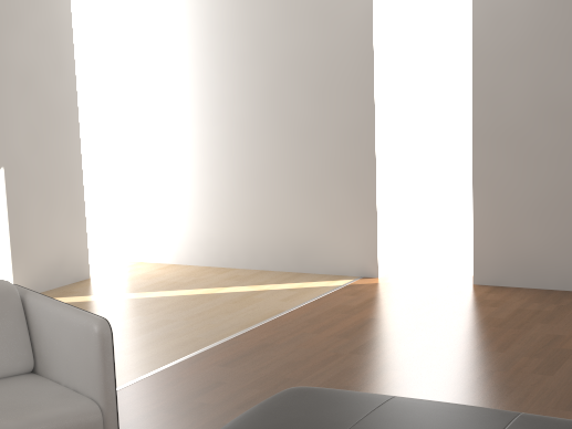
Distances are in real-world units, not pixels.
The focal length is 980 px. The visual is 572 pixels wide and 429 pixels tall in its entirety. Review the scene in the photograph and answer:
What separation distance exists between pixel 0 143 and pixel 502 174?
339 cm

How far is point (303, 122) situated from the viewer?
7252mm

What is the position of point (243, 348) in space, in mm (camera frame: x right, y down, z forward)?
(-230, 734, 5328)

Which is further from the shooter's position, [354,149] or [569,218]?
[354,149]

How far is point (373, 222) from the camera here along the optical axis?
23.3ft

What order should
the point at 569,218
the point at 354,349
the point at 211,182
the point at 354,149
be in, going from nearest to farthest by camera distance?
the point at 354,349, the point at 569,218, the point at 354,149, the point at 211,182

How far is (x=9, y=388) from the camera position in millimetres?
3490

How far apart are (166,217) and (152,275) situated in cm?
63

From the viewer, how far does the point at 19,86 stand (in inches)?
267

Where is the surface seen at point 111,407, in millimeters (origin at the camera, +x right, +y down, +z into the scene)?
(-593, 655, 3289)

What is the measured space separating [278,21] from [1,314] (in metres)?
4.12

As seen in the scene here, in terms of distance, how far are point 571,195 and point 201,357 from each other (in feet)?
8.99

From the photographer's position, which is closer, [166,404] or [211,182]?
[166,404]

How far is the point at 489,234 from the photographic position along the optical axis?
670cm

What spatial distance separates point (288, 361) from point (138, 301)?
1869mm

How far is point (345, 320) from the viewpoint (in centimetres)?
590

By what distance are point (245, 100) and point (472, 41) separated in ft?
5.91

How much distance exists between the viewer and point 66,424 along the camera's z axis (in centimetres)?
319

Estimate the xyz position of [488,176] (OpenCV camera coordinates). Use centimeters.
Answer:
(136, -25, 665)

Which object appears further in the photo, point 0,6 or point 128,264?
point 128,264

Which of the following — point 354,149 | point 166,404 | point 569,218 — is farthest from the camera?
point 354,149

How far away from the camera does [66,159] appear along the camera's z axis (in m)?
7.24

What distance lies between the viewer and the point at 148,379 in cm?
481
